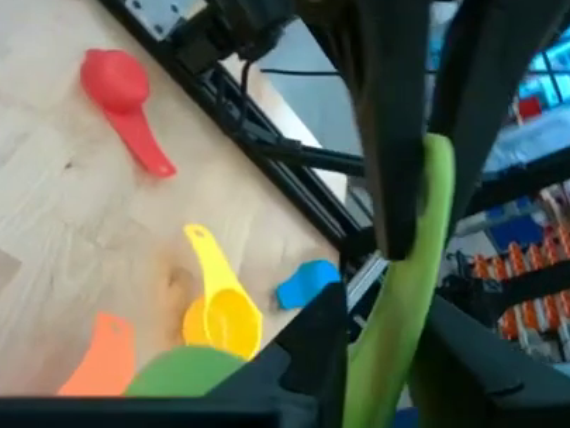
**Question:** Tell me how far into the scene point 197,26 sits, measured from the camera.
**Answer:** 51.5 cm.

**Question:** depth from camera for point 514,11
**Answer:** 8.3 cm.

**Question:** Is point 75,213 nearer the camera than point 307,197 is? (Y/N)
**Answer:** Y.

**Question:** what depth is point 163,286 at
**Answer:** 42.7 cm.

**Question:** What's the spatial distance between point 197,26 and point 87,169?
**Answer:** 21.2 cm.

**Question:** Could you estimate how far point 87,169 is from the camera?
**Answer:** 40.9 cm.

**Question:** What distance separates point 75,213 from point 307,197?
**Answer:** 34.4 cm.

